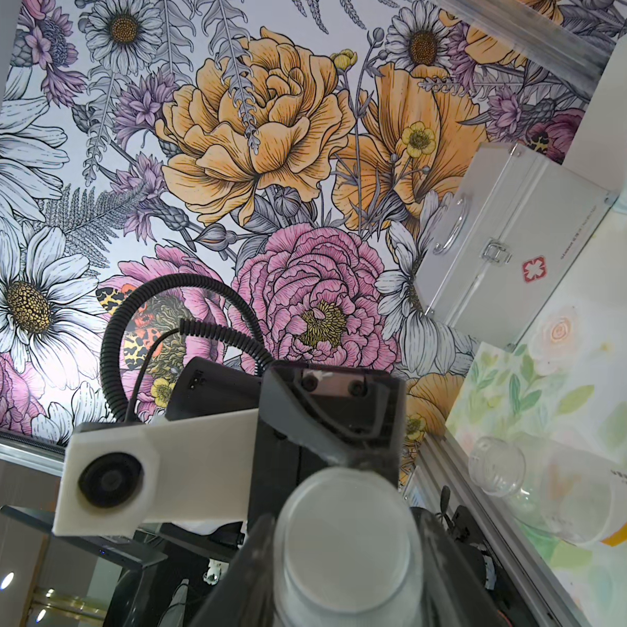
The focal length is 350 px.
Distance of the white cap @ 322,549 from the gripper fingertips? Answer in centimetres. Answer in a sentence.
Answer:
The gap from the gripper tips to the white cap @ 322,549 is around 1.3 cm.
